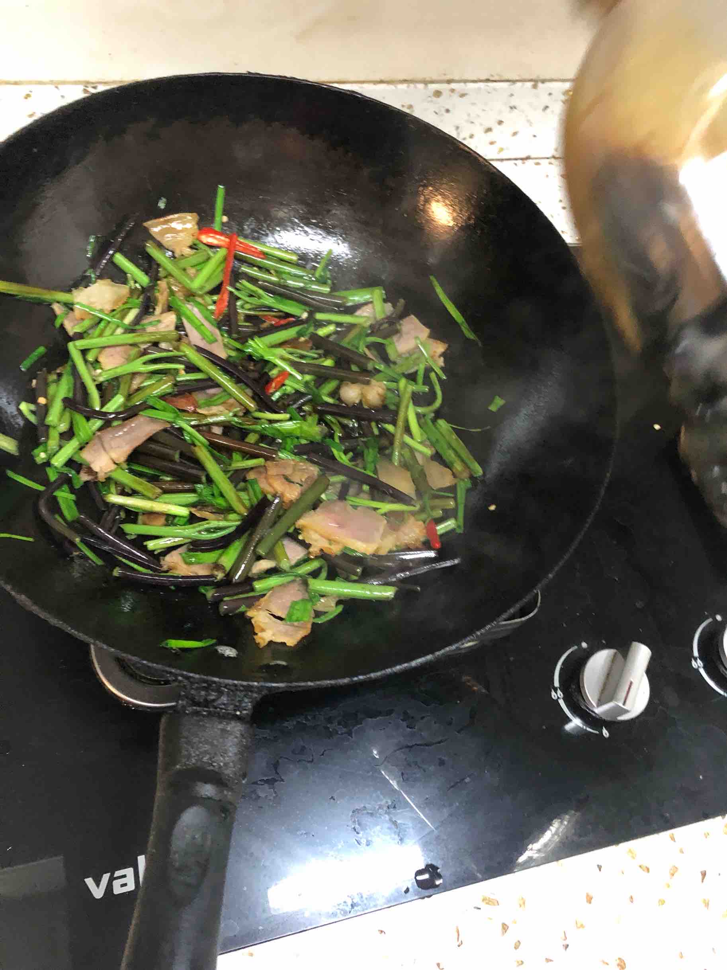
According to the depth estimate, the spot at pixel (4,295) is 38.1 cm from the camera.
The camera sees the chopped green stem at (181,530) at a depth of 39.0 cm.
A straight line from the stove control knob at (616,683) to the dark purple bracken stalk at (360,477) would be 16.7 cm long.
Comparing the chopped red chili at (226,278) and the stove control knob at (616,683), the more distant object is the chopped red chili.
